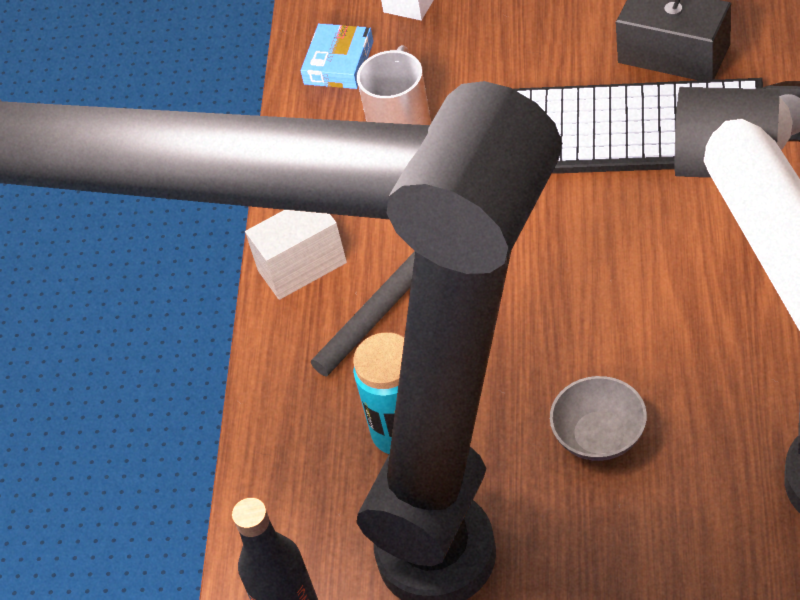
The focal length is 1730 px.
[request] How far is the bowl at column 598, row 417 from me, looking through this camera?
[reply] 181 cm, roughly.
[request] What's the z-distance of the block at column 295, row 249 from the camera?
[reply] 192 cm from the camera.
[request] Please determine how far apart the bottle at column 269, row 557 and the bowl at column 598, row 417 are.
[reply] Roughly 42 cm.
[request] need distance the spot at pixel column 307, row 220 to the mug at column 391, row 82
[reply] Roughly 24 cm.
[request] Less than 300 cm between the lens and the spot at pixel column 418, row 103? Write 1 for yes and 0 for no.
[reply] 1
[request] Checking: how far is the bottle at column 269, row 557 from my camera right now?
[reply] The bottle at column 269, row 557 sits about 156 cm away.
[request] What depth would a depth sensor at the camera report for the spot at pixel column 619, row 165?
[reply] The depth is 200 cm.
